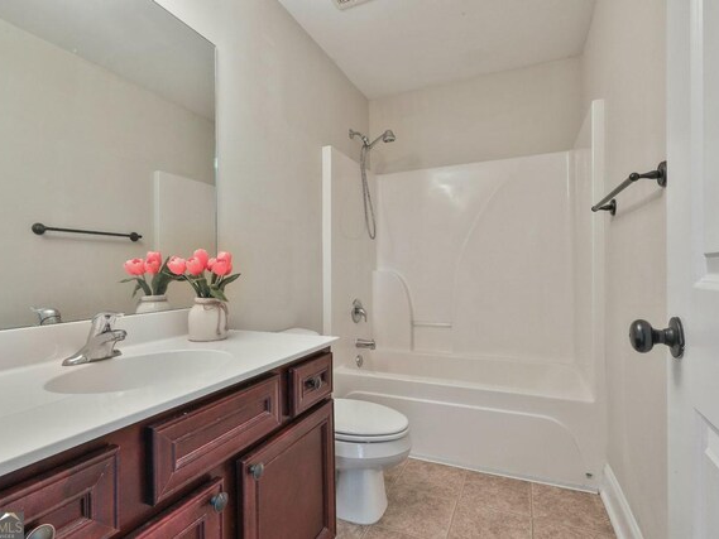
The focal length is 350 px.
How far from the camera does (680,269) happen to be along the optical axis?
0.60 metres

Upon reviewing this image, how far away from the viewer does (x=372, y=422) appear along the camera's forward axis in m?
1.51

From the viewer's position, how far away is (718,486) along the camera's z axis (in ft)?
1.58

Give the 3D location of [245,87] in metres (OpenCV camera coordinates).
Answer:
(-0.53, -0.85, 1.63)

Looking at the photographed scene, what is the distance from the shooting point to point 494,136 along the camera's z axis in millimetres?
2674

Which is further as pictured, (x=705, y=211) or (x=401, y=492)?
(x=401, y=492)

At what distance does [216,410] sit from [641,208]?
4.91ft

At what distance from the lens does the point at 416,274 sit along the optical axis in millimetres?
2824

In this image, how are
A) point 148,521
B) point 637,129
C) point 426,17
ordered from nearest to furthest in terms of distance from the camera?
point 148,521 → point 637,129 → point 426,17

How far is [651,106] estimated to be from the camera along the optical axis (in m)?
1.17

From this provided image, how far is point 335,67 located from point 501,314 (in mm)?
2102

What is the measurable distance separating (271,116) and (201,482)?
63.6 inches

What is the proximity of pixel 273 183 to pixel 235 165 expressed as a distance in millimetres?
256

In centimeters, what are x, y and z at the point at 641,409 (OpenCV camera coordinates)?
(98, 49, 126)

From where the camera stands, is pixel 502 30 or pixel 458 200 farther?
pixel 458 200

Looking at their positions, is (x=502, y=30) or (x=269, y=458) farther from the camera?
(x=502, y=30)

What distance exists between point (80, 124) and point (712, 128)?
1.44m

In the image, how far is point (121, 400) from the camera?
637mm

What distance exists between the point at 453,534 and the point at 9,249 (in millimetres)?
1786

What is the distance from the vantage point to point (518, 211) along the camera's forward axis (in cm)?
253

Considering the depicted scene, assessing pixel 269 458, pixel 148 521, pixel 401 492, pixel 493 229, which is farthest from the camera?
pixel 493 229

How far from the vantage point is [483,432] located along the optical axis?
1882mm

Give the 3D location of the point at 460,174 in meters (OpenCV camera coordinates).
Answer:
(0.75, -0.71, 2.68)
